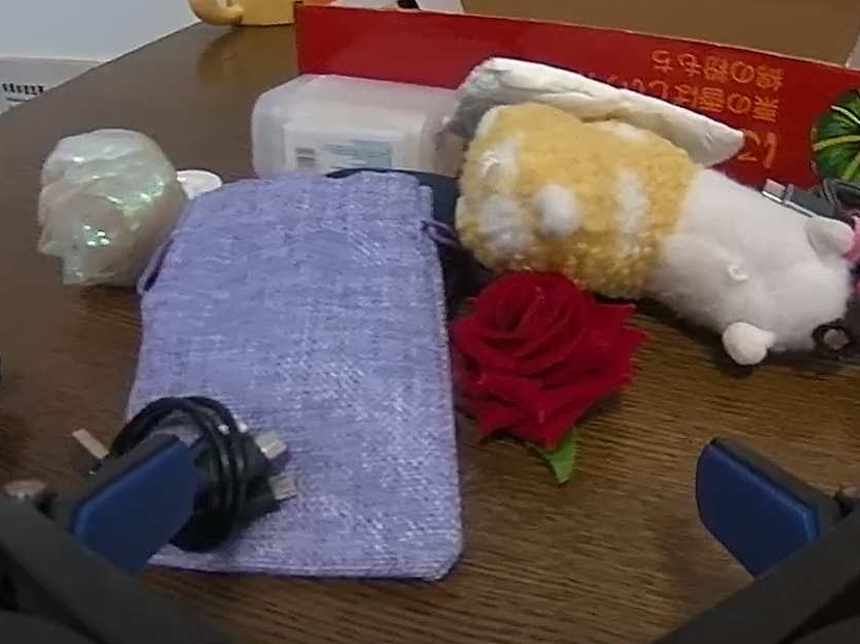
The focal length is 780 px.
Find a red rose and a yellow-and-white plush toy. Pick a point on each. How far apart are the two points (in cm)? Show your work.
Red rose: at (541, 352), depth ≈ 20.9 cm
Yellow-and-white plush toy: at (581, 179), depth ≈ 21.5 cm
Gap in the image plane ≈ 4.9 cm
Depth gap = 21.5 − 20.9 = 0.6 cm
Total distance = √(gap in the image plane² + depth gap²) = √(4.9² + 0.6²) = 4.9 cm
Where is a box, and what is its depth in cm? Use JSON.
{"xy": [830, 89], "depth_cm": 30.8}
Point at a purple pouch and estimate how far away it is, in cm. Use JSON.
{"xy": [292, 300], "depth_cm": 22.4}
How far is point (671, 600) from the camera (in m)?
0.171
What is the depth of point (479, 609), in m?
0.171
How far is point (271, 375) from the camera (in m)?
0.206
